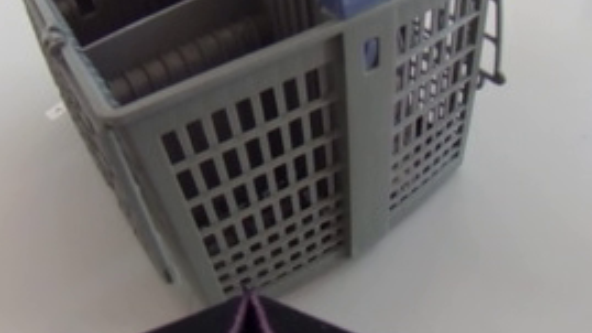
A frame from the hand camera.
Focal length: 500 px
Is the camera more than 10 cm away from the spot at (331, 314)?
yes
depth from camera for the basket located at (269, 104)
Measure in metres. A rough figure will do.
about 0.15 m
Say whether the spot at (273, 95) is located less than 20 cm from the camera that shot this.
yes
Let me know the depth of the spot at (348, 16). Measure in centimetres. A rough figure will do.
about 14 cm
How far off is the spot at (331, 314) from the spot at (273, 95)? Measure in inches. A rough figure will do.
about 4 in
